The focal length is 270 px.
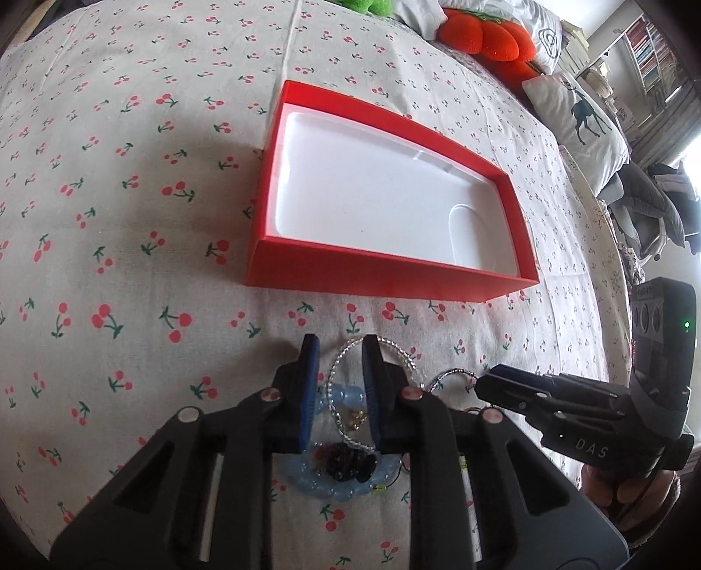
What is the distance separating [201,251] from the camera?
4.72 inches

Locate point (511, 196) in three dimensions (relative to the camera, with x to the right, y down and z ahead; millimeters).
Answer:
(133, -61, 170)

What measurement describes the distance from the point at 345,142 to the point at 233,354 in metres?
0.12

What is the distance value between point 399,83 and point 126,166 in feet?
0.87

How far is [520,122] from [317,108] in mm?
467

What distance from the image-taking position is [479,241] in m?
0.17

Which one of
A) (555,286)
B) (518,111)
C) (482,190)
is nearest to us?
(482,190)

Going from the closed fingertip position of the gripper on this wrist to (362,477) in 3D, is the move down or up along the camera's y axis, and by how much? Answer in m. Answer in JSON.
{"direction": "down", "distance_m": 0.063}

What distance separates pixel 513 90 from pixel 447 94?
0.55 metres

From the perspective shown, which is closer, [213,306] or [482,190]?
[213,306]

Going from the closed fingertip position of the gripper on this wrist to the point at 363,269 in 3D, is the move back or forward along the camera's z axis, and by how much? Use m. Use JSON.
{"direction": "back", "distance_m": 0.020}

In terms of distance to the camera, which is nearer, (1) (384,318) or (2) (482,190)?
(1) (384,318)

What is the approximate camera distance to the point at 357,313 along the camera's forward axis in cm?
14.7

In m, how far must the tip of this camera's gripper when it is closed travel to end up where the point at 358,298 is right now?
0.03

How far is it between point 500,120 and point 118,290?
520 mm

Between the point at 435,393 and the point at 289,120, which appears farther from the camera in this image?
the point at 435,393

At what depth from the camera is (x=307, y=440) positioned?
0.07m

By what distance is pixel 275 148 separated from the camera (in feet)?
0.32

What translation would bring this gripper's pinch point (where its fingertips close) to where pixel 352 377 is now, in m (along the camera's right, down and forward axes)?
(0.007, 0.017, 0.003)

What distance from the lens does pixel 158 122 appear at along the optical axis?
4.96 inches

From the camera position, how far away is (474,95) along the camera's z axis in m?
0.31

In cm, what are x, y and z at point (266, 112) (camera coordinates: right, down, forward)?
(-5.2, -11.7, 16.3)

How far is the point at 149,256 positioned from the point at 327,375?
10.6cm

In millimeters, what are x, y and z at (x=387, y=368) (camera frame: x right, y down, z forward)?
(18, 34, 95)

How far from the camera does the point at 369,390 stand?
9.2 cm

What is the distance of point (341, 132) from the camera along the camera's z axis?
0.13 metres

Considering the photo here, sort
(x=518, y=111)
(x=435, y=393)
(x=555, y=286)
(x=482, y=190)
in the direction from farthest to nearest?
(x=518, y=111)
(x=555, y=286)
(x=482, y=190)
(x=435, y=393)
